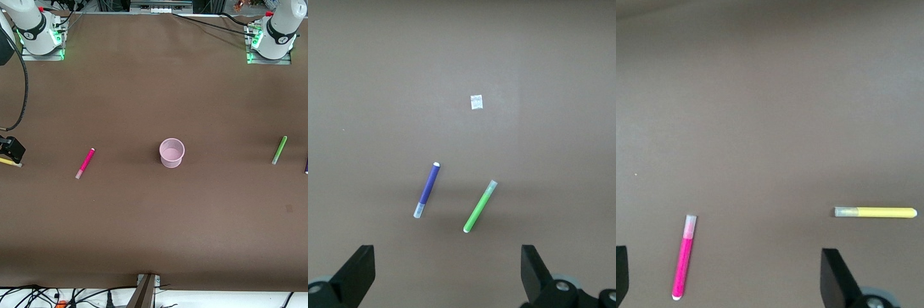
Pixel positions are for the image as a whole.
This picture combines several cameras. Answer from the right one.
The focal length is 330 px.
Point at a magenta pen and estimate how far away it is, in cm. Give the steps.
Position in the image: (682, 268)
Edge pixels: (676, 299), (692, 215)
Size in the image = √((692 − 676)² + (299 − 215)²) = 86 px
Actual size ≈ 13.3 cm
Depth = focal length × actual size ÷ size in the image = 330 × 13.3 ÷ 86 = 51.0 cm
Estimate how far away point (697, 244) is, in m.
0.528
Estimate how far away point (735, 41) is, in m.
0.549
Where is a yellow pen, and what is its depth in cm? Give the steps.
Position in the image: (875, 212)
Edge pixels: (834, 212), (917, 212)
Size in the image = 917 − 834 = 83 px
Actual size ≈ 13.9 cm
Depth = focal length × actual size ÷ size in the image = 330 × 13.9 ÷ 83 = 55.3 cm
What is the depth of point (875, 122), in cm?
54.9
